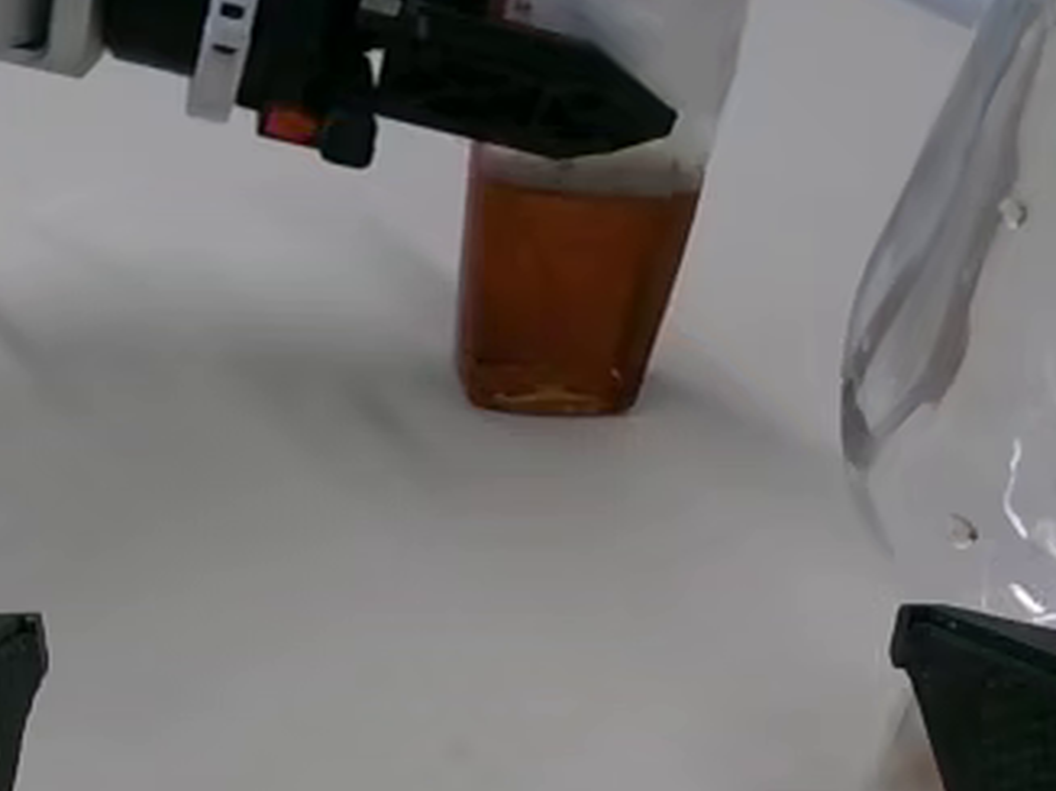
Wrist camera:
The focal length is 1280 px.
**Question:** Find the true width of the drink at pixel [566, 266]. Roughly is fine. Spell it out.
**Answer:** Six centimetres

**Question:** what is distance of the drink at pixel [566, 266] to the camera
Roughly is fine. Spell it out.
**Answer:** Thirty-five centimetres

